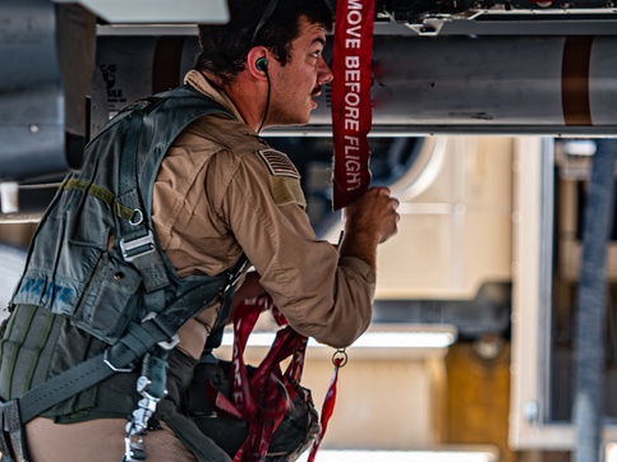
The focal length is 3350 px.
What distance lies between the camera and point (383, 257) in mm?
13312

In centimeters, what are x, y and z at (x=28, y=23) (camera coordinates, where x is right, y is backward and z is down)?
(-52, -624, -39)

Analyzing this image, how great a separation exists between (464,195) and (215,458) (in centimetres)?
619

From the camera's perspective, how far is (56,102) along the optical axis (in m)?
6.34

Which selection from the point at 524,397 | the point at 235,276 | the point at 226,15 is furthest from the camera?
the point at 524,397

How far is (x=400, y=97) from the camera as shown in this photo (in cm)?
849

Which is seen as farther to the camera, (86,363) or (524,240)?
(524,240)

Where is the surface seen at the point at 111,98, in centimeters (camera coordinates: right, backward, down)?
(-51, -862, -34)

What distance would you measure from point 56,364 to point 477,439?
6637mm

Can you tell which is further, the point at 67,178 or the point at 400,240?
the point at 400,240

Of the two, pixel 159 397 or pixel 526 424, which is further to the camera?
pixel 526 424

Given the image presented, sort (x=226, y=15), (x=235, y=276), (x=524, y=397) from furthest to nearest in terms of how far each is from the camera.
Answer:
(x=524, y=397) → (x=235, y=276) → (x=226, y=15)

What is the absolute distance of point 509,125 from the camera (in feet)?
28.1

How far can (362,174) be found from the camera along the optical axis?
766 centimetres

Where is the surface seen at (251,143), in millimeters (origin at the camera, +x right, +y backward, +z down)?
(-122, -7132, -186)

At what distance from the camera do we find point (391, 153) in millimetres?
13421

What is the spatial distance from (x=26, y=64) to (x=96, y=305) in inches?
34.3

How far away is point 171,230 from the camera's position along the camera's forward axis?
705 cm

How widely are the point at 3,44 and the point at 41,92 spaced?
0.43ft

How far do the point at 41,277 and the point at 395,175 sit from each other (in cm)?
619

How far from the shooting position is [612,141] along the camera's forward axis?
11824 millimetres

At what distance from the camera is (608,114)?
8387mm

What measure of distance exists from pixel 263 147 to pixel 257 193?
0.74 feet
